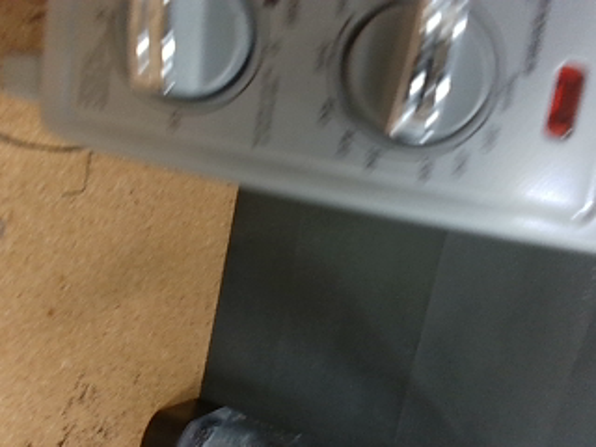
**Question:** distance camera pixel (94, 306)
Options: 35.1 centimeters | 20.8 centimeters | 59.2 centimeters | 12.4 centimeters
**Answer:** 35.1 centimeters

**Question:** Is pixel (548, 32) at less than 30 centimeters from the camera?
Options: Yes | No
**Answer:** Yes

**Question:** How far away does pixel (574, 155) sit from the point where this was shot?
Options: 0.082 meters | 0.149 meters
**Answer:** 0.149 meters

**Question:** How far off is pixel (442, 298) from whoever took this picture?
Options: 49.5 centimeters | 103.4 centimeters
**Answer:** 49.5 centimeters

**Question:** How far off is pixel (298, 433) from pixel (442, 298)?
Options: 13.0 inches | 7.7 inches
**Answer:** 7.7 inches

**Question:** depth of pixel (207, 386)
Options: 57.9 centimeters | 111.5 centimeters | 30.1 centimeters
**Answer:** 57.9 centimeters

